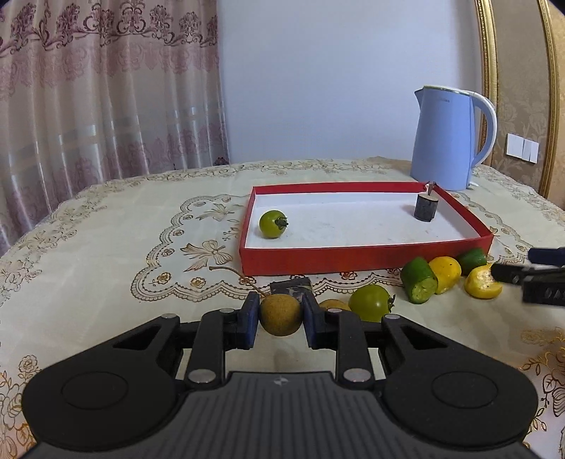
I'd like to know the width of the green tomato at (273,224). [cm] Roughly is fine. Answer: 3 centimetres
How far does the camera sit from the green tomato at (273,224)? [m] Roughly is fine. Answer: 0.32 metres
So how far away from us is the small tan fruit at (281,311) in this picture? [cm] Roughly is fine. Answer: 13 centimetres
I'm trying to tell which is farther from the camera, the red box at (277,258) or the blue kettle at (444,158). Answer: the blue kettle
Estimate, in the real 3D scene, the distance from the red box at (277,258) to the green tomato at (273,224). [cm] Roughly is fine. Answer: 7 centimetres
